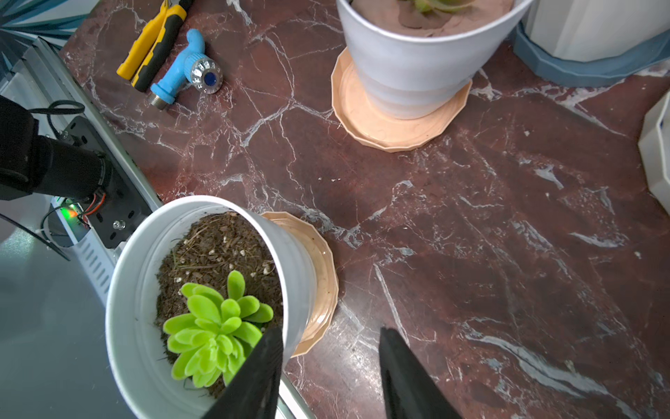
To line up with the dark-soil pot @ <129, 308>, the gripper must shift left.
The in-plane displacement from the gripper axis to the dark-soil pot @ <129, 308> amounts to 13.9 cm left and 4.4 cm down.
